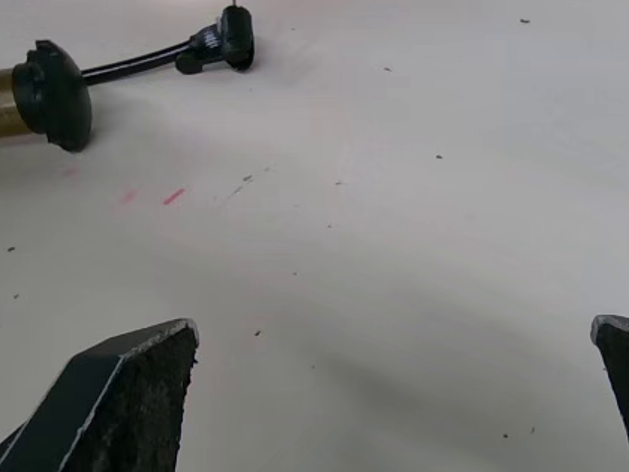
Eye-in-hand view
| required jaw opening for the black fitting at (x=50, y=93) | 2.8 cm |
